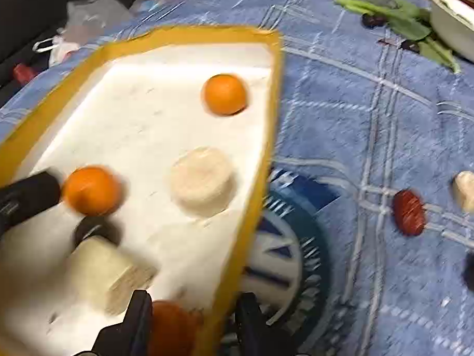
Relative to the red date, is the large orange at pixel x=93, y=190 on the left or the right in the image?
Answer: Left.
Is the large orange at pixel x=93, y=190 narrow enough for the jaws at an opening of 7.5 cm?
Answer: Yep.
